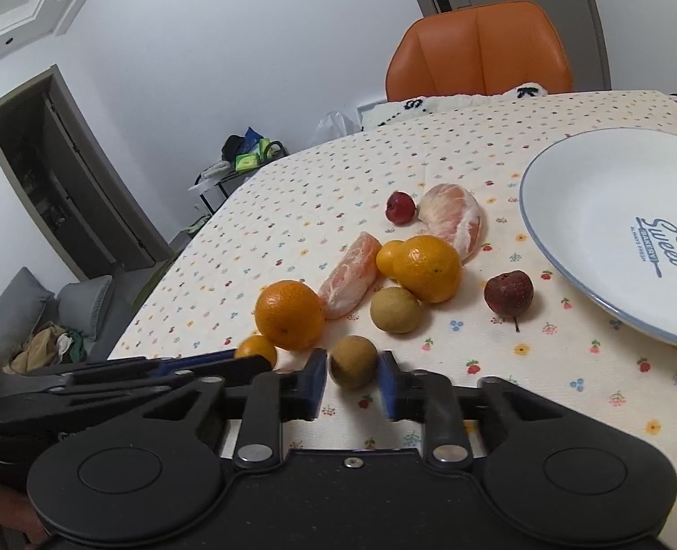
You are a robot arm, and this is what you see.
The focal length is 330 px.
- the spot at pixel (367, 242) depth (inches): 8.8
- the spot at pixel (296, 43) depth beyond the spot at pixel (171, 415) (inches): 53.1
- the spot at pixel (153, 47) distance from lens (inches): 60.1
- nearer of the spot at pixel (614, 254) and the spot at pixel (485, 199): spot at pixel (614, 254)
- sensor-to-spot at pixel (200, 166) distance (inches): 84.3
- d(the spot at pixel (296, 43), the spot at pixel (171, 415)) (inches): 72.5
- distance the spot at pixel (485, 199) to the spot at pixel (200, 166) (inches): 91.1
